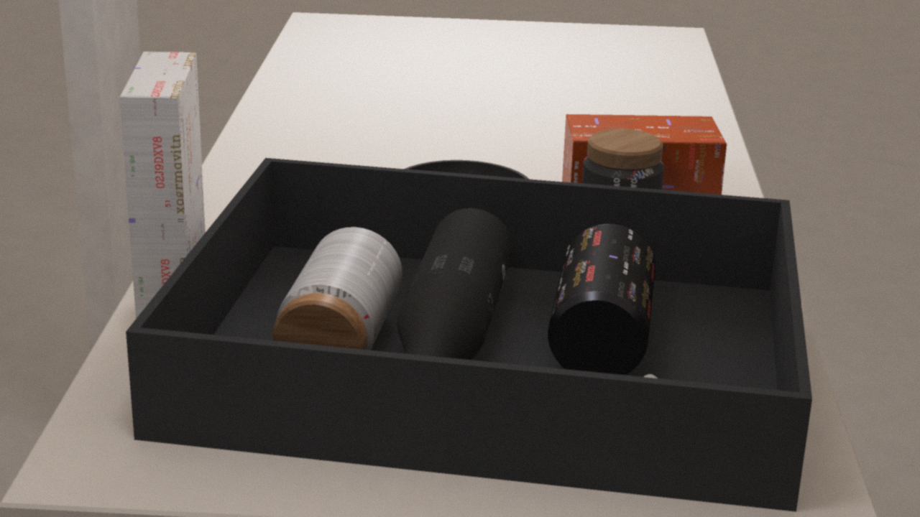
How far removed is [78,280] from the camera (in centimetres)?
303.0

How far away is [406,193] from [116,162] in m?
1.261

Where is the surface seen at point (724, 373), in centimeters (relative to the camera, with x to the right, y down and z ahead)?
(17.8, 7.8, 100.0)

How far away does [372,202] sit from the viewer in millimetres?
1143

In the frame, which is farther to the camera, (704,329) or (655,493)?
(704,329)

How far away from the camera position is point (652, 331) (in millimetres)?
1054

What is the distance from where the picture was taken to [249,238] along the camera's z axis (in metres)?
1.102

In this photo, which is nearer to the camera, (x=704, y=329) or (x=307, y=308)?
(x=307, y=308)

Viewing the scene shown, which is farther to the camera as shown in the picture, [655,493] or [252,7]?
[252,7]

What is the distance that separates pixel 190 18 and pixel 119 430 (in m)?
4.087

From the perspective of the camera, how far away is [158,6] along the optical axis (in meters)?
4.971

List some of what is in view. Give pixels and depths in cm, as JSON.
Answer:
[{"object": "can", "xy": [603, 301], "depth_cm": 95.7}, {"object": "jar", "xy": [341, 292], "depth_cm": 95.7}]

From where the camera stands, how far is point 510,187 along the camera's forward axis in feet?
3.674

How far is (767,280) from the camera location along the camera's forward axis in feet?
3.666

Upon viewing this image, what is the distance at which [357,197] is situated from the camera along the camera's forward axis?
1.143m

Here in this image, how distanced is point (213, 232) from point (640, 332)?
298 mm

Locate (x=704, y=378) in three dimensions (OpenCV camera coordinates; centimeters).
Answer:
(16.4, 8.0, 99.4)

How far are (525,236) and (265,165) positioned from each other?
0.206 metres
